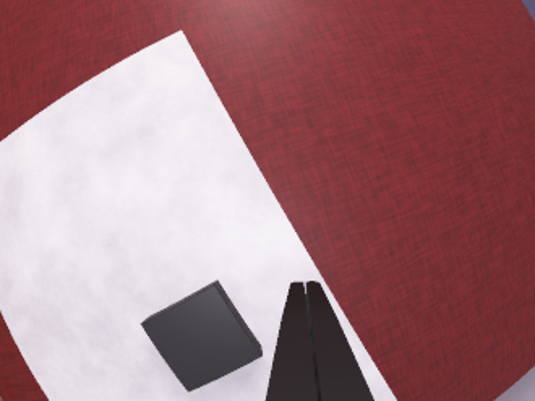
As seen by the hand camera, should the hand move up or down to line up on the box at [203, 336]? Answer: Camera frame says down.
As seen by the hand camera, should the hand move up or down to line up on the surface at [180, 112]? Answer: Camera frame says up.
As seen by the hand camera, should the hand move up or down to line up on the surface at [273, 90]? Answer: Camera frame says up.
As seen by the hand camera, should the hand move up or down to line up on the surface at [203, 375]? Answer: Camera frame says down.
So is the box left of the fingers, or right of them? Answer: Confirmed: left.
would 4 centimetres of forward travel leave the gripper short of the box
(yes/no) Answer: Yes.
